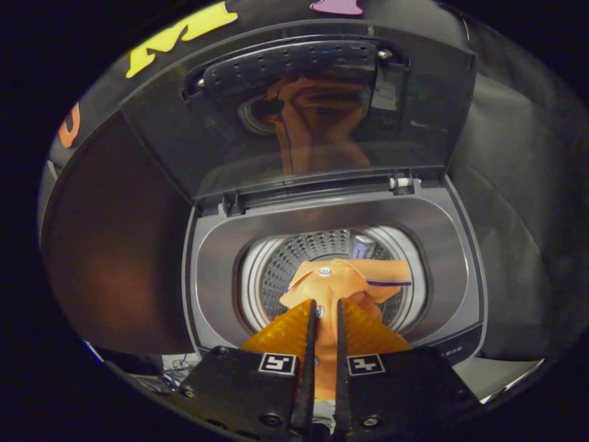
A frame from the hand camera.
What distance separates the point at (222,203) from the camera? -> Its depth is about 27.3 cm.
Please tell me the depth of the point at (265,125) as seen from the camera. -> The camera is 17.8 cm from the point at (265,125).
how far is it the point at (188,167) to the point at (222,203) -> I'd say 8.0 cm.
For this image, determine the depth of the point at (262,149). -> 20.7 cm.
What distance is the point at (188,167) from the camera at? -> Depth: 22.3 cm.
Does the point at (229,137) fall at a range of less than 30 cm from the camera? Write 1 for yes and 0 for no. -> 1
